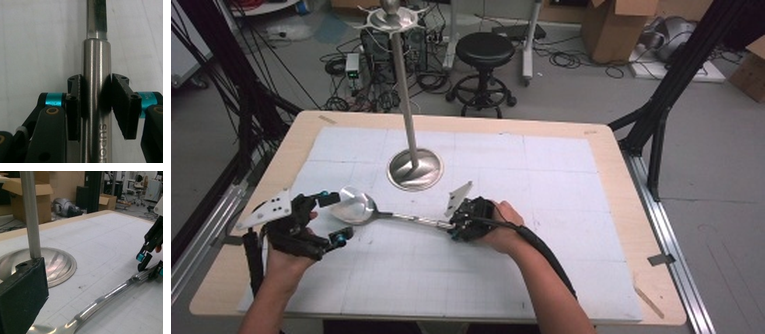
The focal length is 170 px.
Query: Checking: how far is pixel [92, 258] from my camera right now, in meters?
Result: 0.37m
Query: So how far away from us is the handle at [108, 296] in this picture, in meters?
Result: 0.26m
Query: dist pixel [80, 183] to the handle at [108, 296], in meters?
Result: 3.31m
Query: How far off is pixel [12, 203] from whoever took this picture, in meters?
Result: 2.45m
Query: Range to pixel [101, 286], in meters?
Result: 0.28m
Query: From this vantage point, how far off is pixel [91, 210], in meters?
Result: 1.56m
